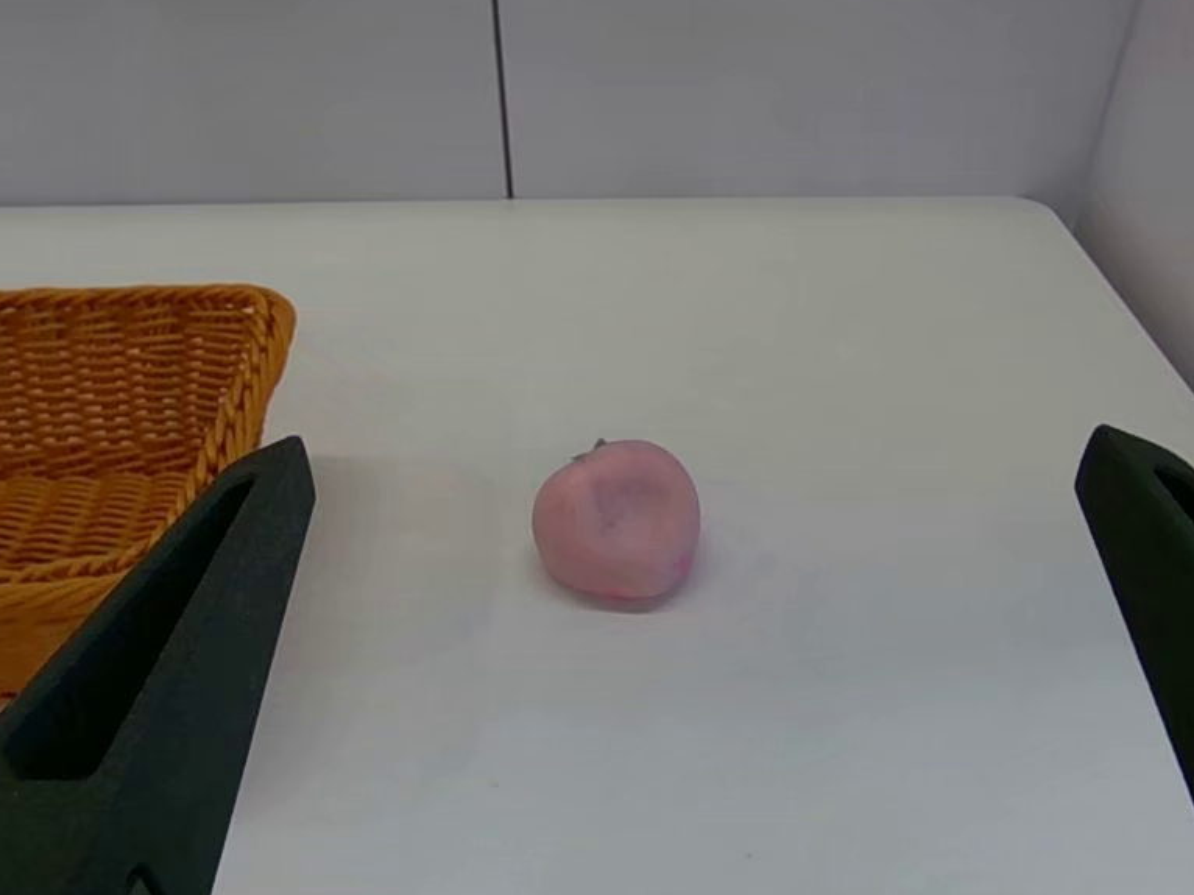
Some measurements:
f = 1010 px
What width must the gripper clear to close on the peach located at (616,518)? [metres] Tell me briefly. The true width of the peach located at (616,518) is 0.060 metres.
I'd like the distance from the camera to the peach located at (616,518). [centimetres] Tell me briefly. From the lens, the peach located at (616,518) is about 35.3 centimetres away.
